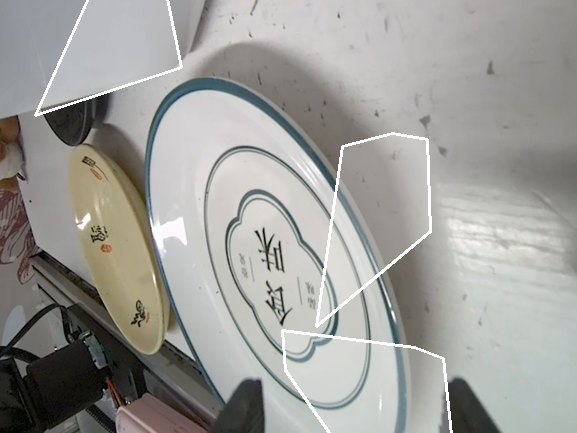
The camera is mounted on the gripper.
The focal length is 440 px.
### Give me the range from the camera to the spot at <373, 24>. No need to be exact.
It's about 13 cm away.

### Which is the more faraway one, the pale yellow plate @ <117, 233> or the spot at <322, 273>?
The pale yellow plate @ <117, 233> is deeper.

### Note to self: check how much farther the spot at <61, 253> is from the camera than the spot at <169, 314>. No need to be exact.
Just about 26 cm.

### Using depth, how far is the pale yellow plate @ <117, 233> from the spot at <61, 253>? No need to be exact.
Looks like 25 cm.

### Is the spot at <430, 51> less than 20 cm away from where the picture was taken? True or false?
true

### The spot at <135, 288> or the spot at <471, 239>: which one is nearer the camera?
The spot at <471, 239>, by the look of it.

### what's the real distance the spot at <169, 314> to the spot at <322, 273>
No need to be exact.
It comes to 17 cm.

